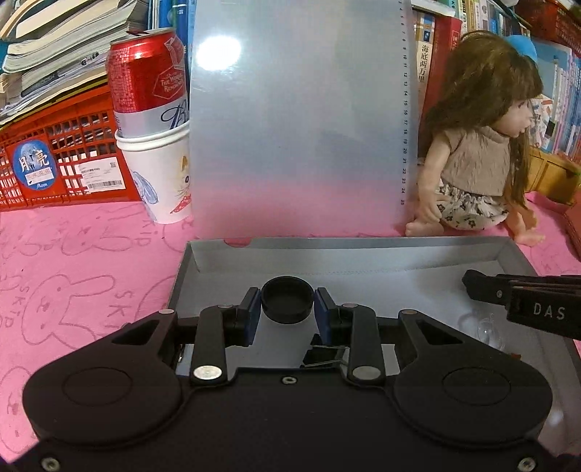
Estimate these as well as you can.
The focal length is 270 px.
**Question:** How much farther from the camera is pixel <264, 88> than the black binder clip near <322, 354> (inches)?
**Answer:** 2.7 inches

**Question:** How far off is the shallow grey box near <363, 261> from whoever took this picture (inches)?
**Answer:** 8.1 inches

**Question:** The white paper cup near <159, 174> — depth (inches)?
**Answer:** 8.5 inches

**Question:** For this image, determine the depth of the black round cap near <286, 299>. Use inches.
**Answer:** 6.5 inches

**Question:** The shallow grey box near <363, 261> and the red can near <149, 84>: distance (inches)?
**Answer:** 8.4 inches

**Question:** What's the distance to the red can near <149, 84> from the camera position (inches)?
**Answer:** 6.3 inches

